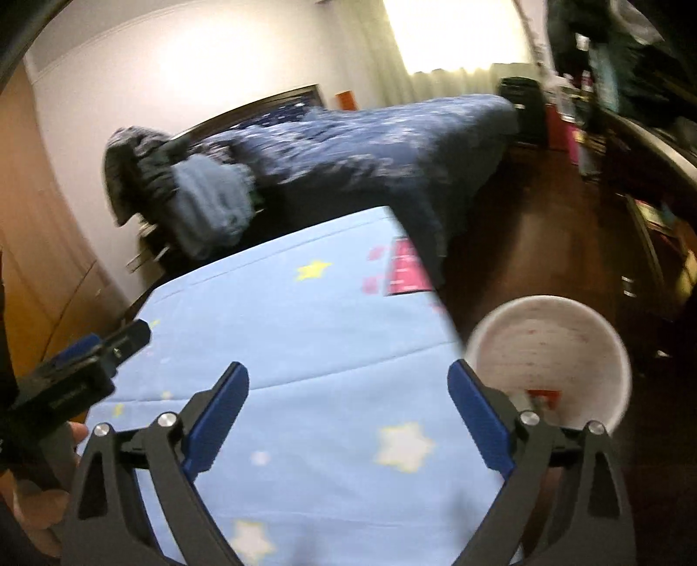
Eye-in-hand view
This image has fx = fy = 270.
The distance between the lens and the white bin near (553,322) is 30.0 cm.
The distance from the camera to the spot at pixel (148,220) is 102.9 cm.
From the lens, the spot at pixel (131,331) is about 12.8 cm away.
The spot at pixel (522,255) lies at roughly 94.2 cm from the camera.
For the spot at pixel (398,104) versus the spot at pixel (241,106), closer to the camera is the spot at pixel (241,106).
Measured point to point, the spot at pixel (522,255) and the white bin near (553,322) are 79.2 cm apart.
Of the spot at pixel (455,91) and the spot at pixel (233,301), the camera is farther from the spot at pixel (455,91).
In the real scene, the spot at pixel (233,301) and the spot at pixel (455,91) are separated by 319.5 cm, point to point.
